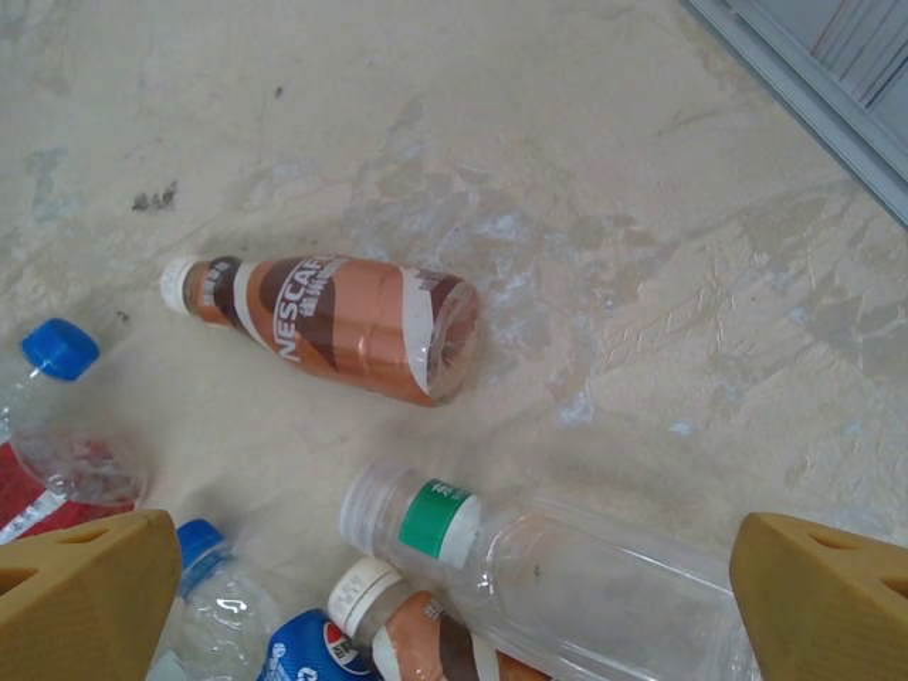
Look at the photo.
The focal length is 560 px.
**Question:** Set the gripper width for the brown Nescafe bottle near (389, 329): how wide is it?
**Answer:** 51 mm

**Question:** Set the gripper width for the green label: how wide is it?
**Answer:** 18 mm

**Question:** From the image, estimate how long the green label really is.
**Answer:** 29 mm

